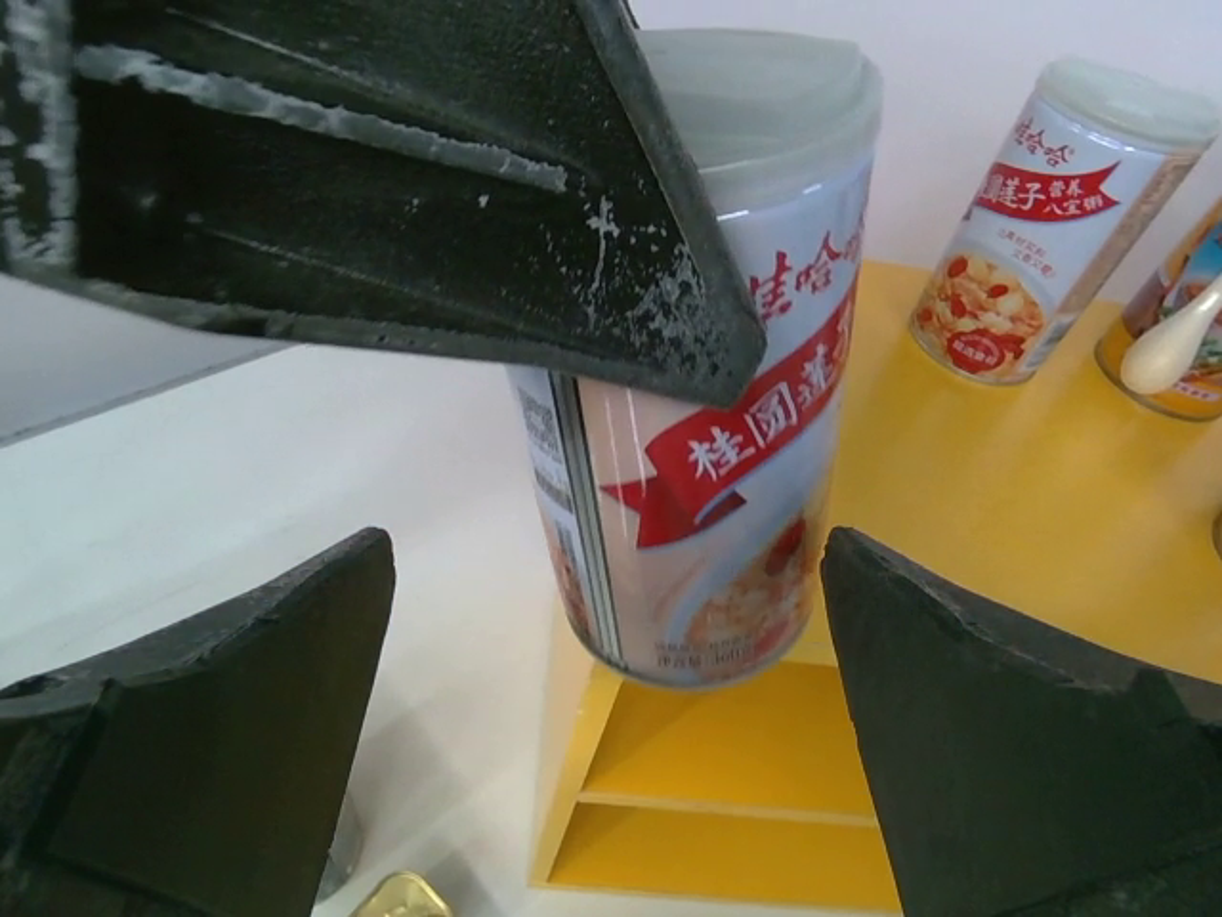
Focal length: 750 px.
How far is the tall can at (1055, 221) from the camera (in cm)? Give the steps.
True size ≈ 6.2 cm
Opposite edges: (983, 181), (1122, 258)
Size in the image = √((1122 - 983)² + (258 - 181)²) = 159 px
Distance = focal length · true size / size in the image = 750 · 6.2 / 159 = 29.2 cm
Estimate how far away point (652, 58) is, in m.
0.116
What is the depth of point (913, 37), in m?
0.543
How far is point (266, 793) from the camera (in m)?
0.095
